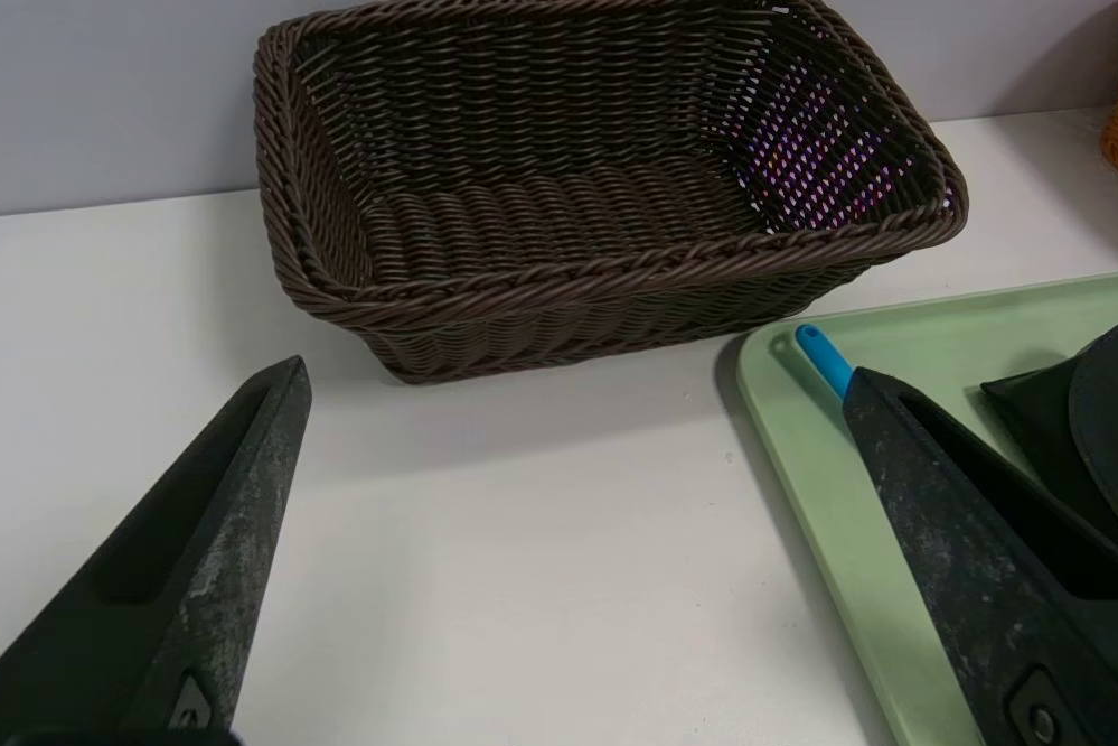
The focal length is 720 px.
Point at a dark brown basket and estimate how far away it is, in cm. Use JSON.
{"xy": [589, 190], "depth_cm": 43.2}
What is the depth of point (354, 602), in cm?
30.2
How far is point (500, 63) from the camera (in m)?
0.39
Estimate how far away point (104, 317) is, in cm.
38.5
